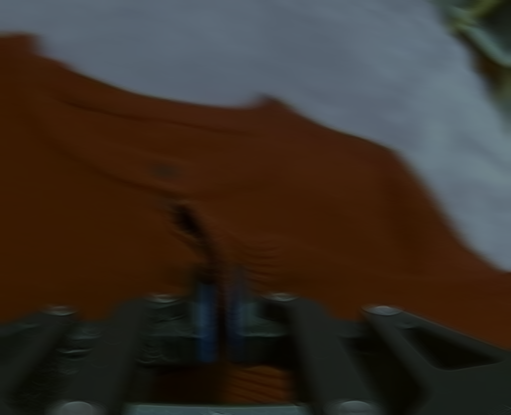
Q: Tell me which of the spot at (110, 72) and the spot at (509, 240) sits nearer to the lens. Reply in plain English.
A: The spot at (110, 72), by the look of it.
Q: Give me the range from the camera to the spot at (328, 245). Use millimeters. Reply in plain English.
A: It's about 294 mm away.
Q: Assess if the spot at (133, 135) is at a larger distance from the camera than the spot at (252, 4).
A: Nope.
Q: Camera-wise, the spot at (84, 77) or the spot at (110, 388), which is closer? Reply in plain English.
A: The spot at (110, 388) is in front.
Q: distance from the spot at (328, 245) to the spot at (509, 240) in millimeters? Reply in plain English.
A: About 262 mm.
